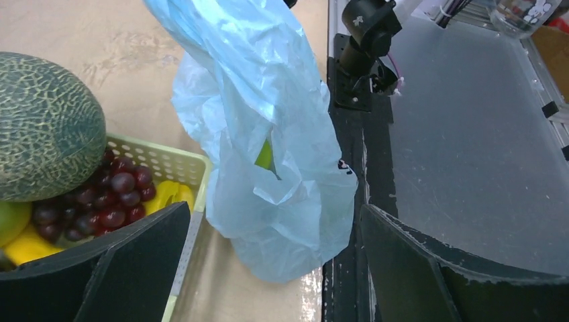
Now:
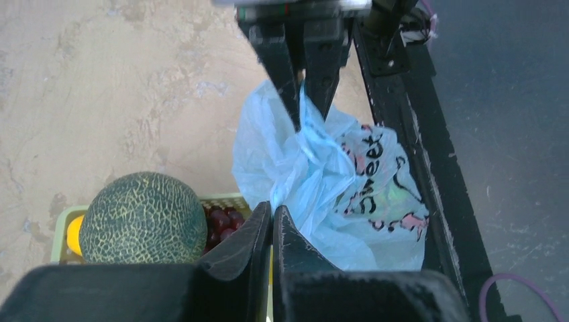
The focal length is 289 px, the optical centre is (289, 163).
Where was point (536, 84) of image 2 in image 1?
[477, 160]
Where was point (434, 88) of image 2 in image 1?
[389, 133]
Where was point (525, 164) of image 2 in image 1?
[458, 225]
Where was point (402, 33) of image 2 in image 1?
[371, 80]
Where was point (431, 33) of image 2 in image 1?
[396, 90]
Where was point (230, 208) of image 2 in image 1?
[143, 167]
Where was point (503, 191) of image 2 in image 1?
hidden
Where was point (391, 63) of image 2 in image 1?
[355, 99]
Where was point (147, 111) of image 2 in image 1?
[100, 60]
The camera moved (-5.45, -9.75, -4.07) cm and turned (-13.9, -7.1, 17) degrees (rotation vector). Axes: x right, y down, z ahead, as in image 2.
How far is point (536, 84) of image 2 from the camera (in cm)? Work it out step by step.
In image 1: (477, 160)
Lens distortion: small
Without the rotation = (477, 160) rotated by (13.9, 7.1, -17) degrees = (524, 14)
Parallax in y = 14 − 84 = -70 px
Pixels from centre = 14 − 163 = -149 px
Depth = (focal length × move down − pixels from centre × move ahead) / parallax = (289 × (-9.75) − (-149) × (-4.07)) / (-70) = (-2817.75 − 606.43) / (-70) = -3424.18 / (-70) = 48.9 cm
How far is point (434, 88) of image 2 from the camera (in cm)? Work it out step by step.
In image 1: (389, 133)
Lens distortion: small
Without the rotation = (389, 133) rotated by (13.9, 7.1, -17) degrees = (413, 18)
Parallax in y = 18 − 88 = -70 px
Pixels from centre = 18 − 163 = -145 px
Depth = (focal length × move down − pixels from centre × move ahead) / parallax = (289 × (-9.75) − (-145) × (-4.07)) / (-70) = (-2817.75 − 590.15) / (-70) = -3407.9 / (-70) = 48.7 cm
